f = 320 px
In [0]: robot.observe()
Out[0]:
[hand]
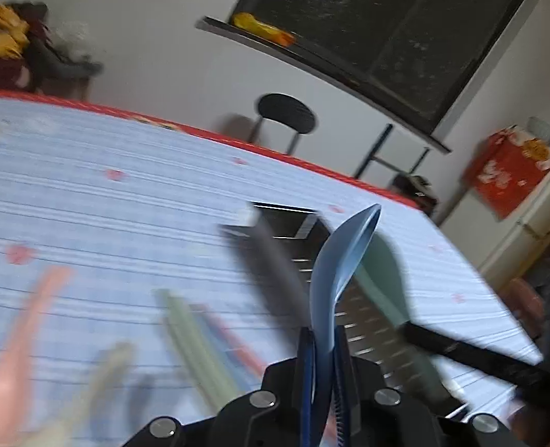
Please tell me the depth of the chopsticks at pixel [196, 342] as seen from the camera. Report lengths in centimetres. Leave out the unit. 21.4
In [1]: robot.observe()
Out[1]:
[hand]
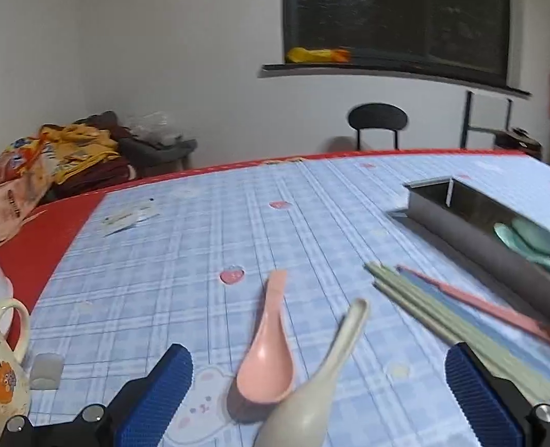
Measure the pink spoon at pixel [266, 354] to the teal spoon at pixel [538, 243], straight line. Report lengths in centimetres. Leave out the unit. 31.6
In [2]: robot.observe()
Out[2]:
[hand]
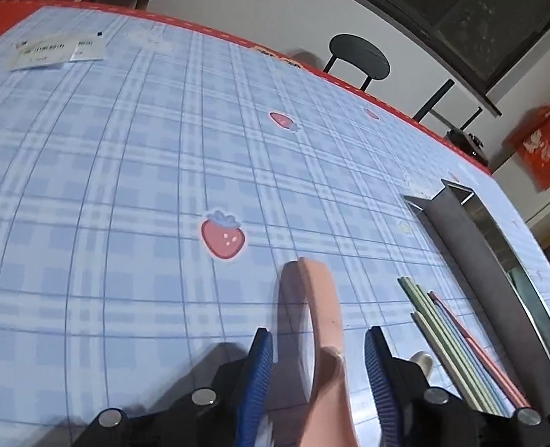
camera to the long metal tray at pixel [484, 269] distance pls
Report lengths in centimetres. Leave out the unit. 24.8
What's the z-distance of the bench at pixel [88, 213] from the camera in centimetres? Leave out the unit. 13.2
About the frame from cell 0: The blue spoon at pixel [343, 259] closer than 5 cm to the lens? No.
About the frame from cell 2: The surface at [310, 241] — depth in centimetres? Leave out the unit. 19.2
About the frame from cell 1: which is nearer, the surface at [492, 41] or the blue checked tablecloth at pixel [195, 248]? blue checked tablecloth at pixel [195, 248]
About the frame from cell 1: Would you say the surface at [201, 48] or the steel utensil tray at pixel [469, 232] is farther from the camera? surface at [201, 48]
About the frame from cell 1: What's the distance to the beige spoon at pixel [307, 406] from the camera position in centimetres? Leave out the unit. 15.7
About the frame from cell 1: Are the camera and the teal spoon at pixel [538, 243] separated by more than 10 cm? Yes.
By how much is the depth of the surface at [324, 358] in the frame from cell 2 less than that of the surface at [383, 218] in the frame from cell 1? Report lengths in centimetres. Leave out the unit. 26.3
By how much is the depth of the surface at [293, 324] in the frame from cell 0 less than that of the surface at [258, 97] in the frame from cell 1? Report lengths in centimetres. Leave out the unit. 95.8
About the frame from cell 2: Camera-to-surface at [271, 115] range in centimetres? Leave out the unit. 27.8
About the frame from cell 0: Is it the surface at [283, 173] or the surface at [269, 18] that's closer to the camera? surface at [283, 173]
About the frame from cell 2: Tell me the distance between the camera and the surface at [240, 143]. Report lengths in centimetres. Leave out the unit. 22.6
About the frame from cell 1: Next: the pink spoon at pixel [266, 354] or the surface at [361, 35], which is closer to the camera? pink spoon at pixel [266, 354]
